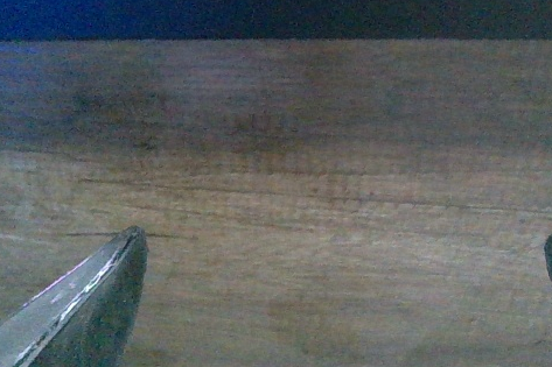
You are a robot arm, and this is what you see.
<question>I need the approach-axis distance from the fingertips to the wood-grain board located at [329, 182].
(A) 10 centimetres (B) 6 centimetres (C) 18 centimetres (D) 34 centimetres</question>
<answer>A</answer>
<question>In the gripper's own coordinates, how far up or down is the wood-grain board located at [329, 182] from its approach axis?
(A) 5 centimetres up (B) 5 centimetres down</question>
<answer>B</answer>
